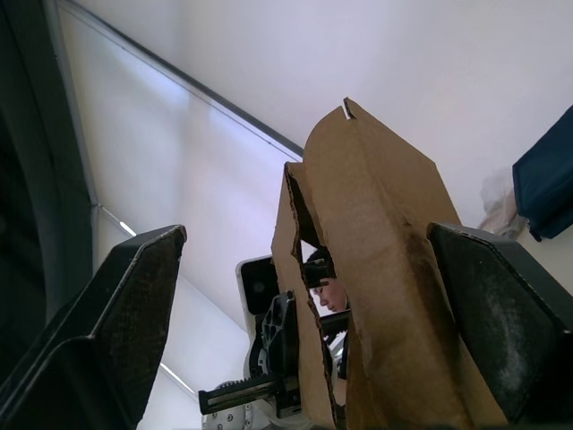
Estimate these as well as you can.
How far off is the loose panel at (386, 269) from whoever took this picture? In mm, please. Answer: Somewhere near 90 millimetres.
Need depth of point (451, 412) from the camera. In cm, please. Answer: It's roughly 7.5 centimetres from the lens.
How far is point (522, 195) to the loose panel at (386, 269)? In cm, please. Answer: 55.9 centimetres
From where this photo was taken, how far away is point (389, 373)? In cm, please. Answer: Around 8.4 centimetres.
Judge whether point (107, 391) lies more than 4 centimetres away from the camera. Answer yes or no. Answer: yes
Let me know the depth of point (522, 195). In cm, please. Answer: Roughly 53.2 centimetres from the viewpoint.
